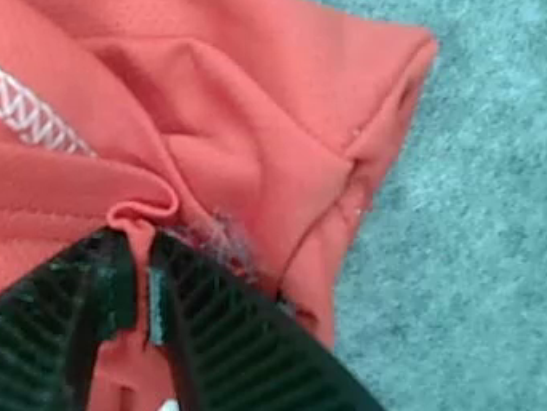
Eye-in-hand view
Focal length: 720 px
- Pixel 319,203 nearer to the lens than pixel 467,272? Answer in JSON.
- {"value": true}
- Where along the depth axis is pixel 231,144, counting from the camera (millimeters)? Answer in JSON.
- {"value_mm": 124}
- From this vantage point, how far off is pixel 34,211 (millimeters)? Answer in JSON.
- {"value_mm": 120}
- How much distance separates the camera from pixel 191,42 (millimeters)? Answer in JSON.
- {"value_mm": 118}
